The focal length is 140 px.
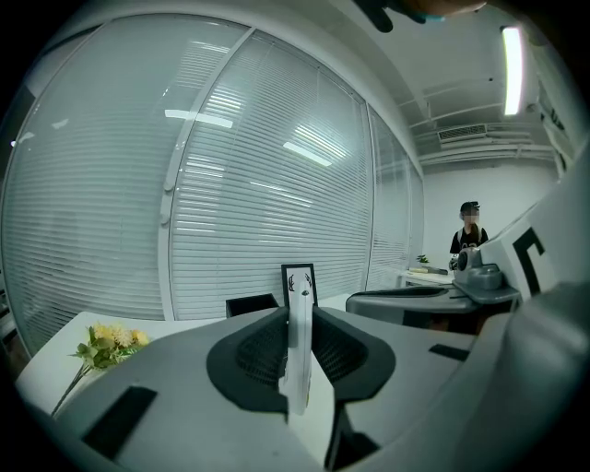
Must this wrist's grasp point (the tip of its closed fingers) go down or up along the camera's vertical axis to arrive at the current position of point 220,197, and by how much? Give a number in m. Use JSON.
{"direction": "up", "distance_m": 0.187}

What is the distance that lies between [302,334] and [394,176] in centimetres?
162.6

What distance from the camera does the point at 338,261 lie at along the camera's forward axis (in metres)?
0.762

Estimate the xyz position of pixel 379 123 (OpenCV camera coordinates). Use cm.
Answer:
(83.8, -115.5, 105.8)

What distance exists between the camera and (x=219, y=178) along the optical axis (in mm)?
417

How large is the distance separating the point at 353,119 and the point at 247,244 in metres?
1.139

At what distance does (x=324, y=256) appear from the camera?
69.6 centimetres

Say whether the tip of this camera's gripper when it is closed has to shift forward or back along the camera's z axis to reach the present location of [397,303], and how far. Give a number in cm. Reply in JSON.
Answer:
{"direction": "back", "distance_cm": 2.8}

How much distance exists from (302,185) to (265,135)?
270mm

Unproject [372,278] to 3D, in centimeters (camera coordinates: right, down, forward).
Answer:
(59.1, 32.3, 98.1)

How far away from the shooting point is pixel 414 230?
1635 millimetres

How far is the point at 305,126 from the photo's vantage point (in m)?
0.591

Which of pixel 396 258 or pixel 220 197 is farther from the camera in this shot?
pixel 396 258

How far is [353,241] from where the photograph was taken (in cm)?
82.6

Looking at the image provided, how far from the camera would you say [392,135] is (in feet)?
4.017

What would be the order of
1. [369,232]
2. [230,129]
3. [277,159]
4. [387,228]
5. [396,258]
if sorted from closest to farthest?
[230,129]
[277,159]
[369,232]
[387,228]
[396,258]

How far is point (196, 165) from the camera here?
36.9 cm

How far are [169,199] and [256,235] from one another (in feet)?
1.022

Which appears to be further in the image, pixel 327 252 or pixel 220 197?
pixel 327 252

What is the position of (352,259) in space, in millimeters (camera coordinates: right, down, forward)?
(349, 139, 831)

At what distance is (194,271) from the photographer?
38.8 cm

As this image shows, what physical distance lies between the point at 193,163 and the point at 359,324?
0.557 metres

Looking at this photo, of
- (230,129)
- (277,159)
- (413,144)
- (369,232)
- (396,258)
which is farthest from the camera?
(413,144)

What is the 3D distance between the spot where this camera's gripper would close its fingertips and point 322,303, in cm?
61.2

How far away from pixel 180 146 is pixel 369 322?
584 mm

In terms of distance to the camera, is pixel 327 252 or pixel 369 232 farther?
pixel 369 232

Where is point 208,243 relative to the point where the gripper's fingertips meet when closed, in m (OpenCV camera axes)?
(-0.297, -0.032, 0.303)
